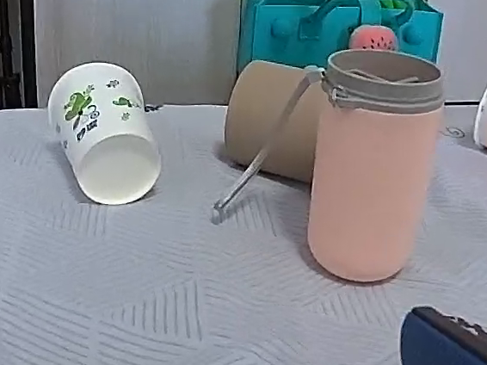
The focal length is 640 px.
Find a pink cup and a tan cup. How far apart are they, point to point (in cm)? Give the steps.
Pink cup: pixel (379, 126), depth ≈ 28.4 cm
Tan cup: pixel (264, 87), depth ≈ 41.6 cm
Gap across the image ≈ 5.0 cm
Depth gap = 41.6 - 28.4 = 13.2 cm
Total distance = sqrt(gap across the image^2 + depth gap^2) = sqrt(5.0^2 + 13.2^2) = 14.1 cm
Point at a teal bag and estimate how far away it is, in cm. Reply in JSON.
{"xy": [298, 21], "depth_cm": 86.3}
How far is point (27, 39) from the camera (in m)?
1.009
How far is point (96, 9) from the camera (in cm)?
100.8
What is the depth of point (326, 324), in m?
0.294
